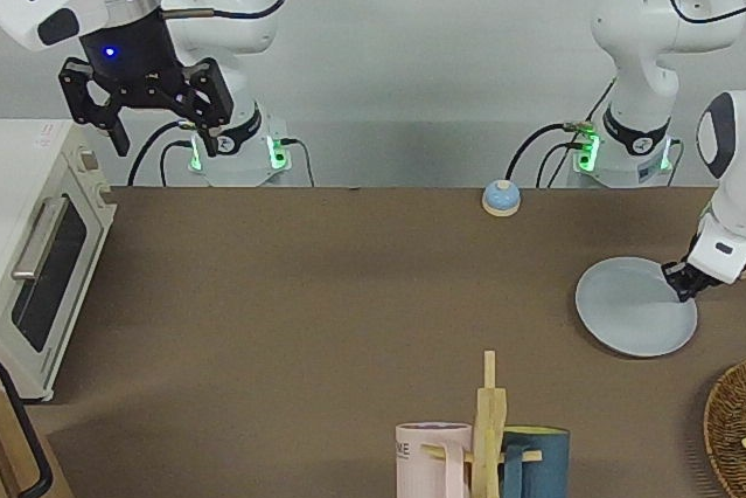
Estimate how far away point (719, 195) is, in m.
0.905
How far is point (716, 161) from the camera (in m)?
0.887
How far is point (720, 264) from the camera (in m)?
0.908
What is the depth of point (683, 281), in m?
1.076
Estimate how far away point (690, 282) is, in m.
1.060
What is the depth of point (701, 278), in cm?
103.2
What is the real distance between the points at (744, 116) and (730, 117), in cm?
1.7
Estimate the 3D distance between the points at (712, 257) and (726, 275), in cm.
2.8
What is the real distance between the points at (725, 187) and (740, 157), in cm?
4.8
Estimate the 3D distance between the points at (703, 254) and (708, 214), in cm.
5.6
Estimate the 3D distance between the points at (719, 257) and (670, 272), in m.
0.126
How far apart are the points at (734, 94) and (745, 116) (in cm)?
4.4
